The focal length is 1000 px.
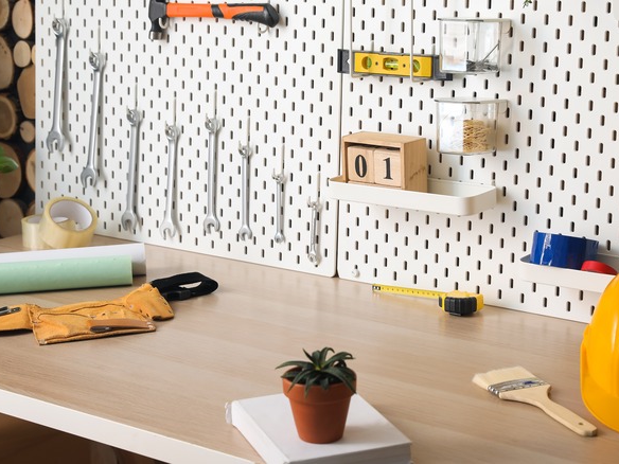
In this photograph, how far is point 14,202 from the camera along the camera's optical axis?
264 cm

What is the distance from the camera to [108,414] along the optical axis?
1317mm

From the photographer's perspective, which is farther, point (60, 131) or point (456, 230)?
point (60, 131)

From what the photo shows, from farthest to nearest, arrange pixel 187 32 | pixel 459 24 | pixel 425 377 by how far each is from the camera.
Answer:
pixel 187 32, pixel 459 24, pixel 425 377

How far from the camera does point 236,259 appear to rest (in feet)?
7.13

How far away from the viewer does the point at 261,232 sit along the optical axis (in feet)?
6.99

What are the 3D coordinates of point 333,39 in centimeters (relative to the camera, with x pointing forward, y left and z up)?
(195, -5, 38)

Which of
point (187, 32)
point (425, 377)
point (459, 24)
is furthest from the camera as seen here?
point (187, 32)

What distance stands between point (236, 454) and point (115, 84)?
1.32 metres

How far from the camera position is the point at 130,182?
230 cm

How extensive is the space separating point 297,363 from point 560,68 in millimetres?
824

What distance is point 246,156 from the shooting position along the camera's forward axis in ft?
6.95

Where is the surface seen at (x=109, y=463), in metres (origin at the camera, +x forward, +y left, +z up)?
(2.02, 0.40, -0.47)

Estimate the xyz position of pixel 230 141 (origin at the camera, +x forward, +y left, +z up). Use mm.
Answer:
(2149, 170, 195)

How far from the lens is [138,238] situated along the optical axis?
2.32 m

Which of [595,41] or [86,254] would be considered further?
[86,254]

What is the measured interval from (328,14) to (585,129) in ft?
1.85

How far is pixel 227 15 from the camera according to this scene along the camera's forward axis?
206 centimetres

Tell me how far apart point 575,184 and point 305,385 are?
789 millimetres

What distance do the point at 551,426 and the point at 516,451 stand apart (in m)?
0.11

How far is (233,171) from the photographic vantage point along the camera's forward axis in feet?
7.06

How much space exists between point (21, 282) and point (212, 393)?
2.08 feet

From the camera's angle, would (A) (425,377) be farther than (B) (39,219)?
No
